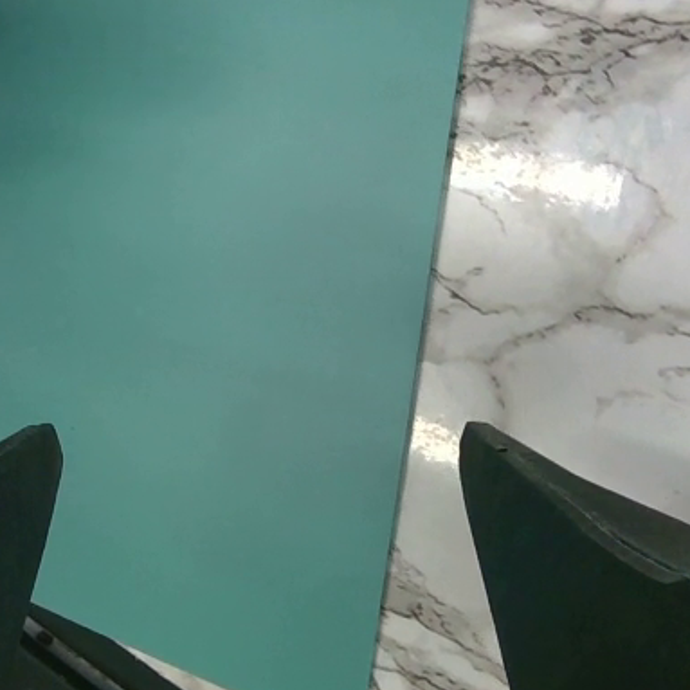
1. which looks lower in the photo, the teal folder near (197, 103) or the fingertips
The fingertips
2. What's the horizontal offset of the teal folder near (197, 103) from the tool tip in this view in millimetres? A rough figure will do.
Left: 26 mm
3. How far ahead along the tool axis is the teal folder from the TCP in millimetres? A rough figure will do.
Roughly 164 mm
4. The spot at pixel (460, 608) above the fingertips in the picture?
No
